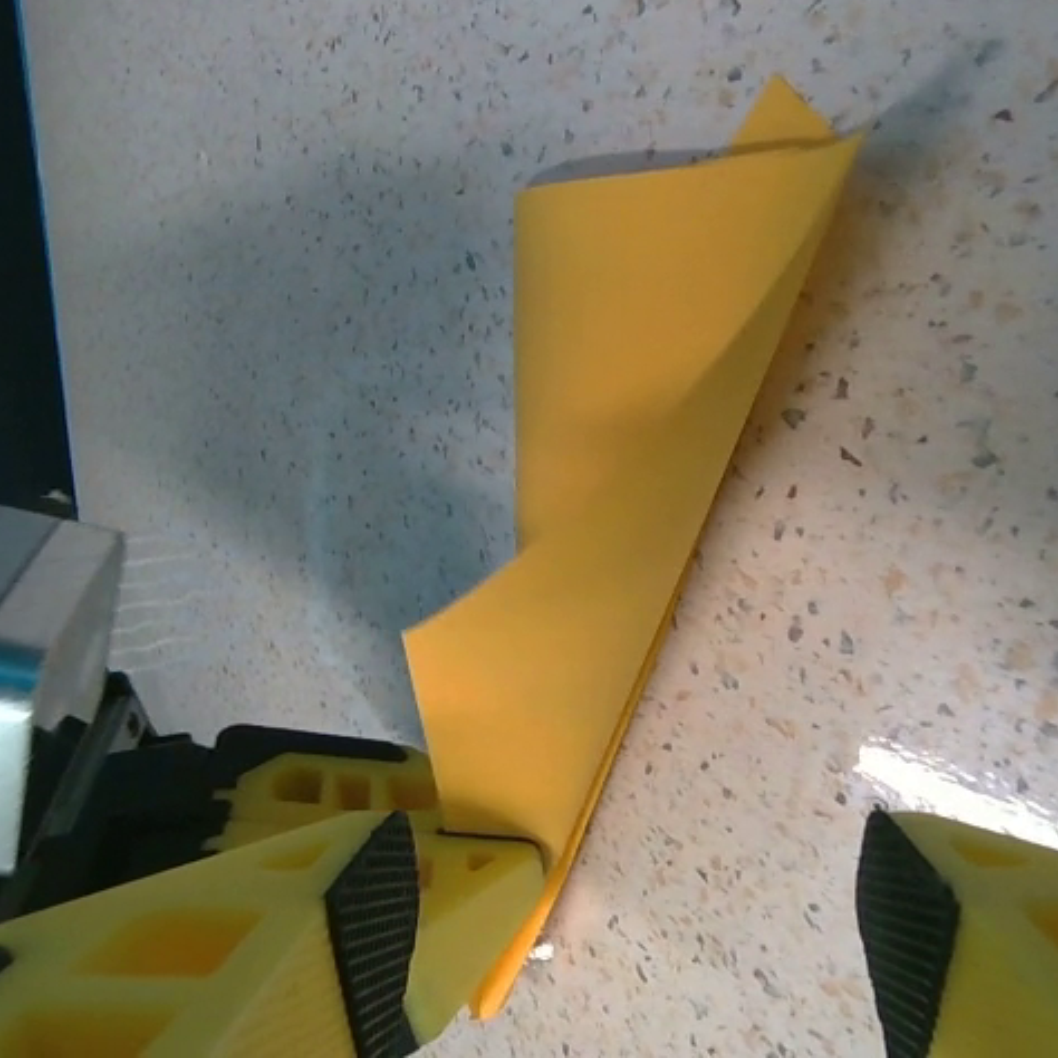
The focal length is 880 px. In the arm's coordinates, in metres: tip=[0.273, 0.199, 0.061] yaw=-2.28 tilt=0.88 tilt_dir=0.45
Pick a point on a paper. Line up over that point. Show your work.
Paper: pixel (657, 277)
Spot straight below the gripper: (910, 727)
Gap right in the image ≈ -0.044 m
Gap up in the image ≈ 0.068 m
Image right, in the arm's axes = (cos(yaw), sin(yaw)) = (cos(-2.28), sin(-2.28)) = (-0.651, -0.759)
Image up, in the arm's axes = (-sin(yaw), cos(yaw)) = (0.759, -0.651)
Move = gap right × image right + gap up × image up = -0.044 × (-0.651, -0.759) + 0.068 × (0.759, -0.651) = (0.080, -0.011) m
Goal = tip + move = (0.273, 0.199) + (0.080, -0.011) = (0.353, 0.188) m
Distance to move = √(0.080² + (-0.011)²) = 0.081 m
Lined up before moving (within 0.02 m)? 0.081 ≥ 0.02, so no
